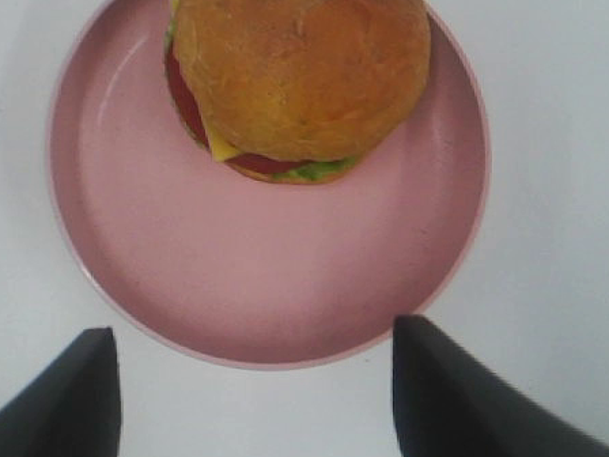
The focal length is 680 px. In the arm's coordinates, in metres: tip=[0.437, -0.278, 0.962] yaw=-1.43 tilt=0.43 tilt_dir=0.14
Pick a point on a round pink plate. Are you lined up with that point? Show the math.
Round pink plate: pixel (260, 284)
Spot straight below the gripper: (235, 282)
Gap right in the picture ≈ 0.013 m
Gap up in the picture ≈ -0.002 m
Picture right, in the arm's axes = (cos(yaw), sin(yaw)) = (cos(-1.43), sin(-1.43)) = (0.140, -0.990)
Picture up, in the arm's axes = (-sin(yaw), cos(yaw)) = (0.990, 0.140)
Move = gap right × picture right + gap up × picture up = 0.013 × (0.140, -0.990) + (-0.002) × (0.990, 0.140) = (0.000, -0.013) m
Goal = tip + move = (0.437, -0.278) + (0.000, -0.013) = (0.437, -0.291) m
Length of the move = √(0.000² + (-0.013)²) = 0.013 m
Lined up (within 0.02 m)? 0.013 < 0.02, so yes
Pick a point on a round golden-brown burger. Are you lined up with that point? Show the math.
Round golden-brown burger: pixel (299, 42)
Spot straight below the gripper: (235, 282)
Gap right in the picture ≈ 0.022 m
Gap up in the picture ≈ 0.094 m
Picture right, in the arm's axes = (cos(yaw), sin(yaw)) = (cos(-1.43), sin(-1.43)) = (0.140, -0.990)
Picture up, in the arm's axes = (-sin(yaw), cos(yaw)) = (0.990, 0.140)
Move = gap right × picture right + gap up × picture up = 0.022 × (0.140, -0.990) + 0.094 × (0.990, 0.140) = (0.096, -0.009) m
Goal = tip + move = (0.437, -0.278) + (0.096, -0.009) = (0.533, -0.287) m
Length of the move = √(0.096² + (-0.009)²) = 0.096 m
Lined up (within 0.02 m)? 0.096 ≥ 0.02, so no
